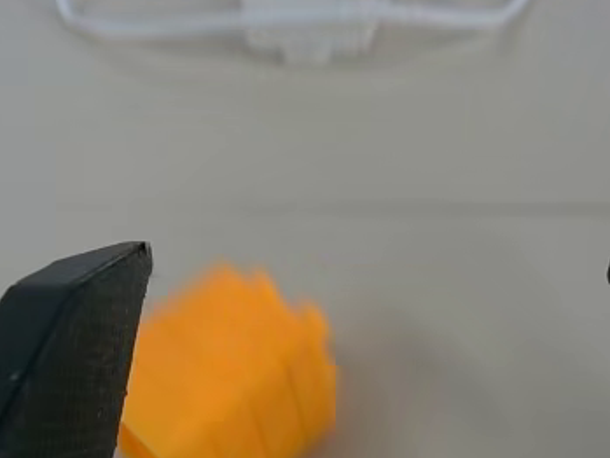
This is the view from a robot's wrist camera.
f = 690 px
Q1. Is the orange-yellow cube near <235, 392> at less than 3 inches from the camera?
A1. no

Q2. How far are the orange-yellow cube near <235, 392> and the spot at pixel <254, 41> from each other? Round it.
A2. ~10 inches

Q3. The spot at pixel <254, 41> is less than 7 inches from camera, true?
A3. no

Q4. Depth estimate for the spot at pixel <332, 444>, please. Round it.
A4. ~6 inches

